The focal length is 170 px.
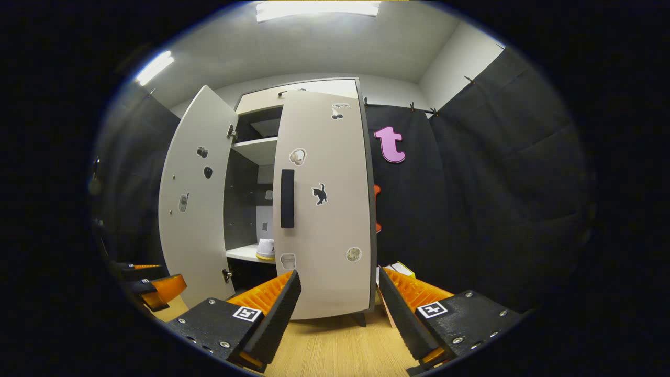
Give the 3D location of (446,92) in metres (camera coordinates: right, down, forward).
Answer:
(1.229, -1.255, 1.230)

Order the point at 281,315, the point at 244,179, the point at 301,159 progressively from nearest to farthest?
the point at 281,315
the point at 301,159
the point at 244,179

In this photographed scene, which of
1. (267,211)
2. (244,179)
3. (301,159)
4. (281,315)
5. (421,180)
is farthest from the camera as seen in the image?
(421,180)

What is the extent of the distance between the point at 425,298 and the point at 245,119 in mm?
840

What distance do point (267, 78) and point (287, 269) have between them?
247.8cm

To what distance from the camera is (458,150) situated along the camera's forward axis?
0.817 metres

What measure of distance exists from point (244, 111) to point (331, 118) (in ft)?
1.292

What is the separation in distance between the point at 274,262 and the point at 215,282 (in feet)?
0.814

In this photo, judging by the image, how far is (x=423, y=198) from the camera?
0.907 m

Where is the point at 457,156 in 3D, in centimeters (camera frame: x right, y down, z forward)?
(76.6, -25.5, 83.0)

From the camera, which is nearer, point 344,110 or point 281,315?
point 281,315

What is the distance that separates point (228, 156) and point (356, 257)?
602 millimetres

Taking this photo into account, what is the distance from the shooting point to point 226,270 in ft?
1.516

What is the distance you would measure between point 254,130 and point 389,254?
1053 mm

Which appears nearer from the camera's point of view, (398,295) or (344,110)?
(398,295)

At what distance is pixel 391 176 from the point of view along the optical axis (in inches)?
37.42

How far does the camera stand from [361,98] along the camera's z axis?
546mm

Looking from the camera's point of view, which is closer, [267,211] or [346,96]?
[346,96]

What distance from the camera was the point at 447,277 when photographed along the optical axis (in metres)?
0.732

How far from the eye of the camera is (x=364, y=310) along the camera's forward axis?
416 millimetres

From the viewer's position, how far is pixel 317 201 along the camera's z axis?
0.463 m

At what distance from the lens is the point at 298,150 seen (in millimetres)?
478

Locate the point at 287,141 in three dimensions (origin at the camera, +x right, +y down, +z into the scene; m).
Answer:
(-0.147, -0.174, 0.471)
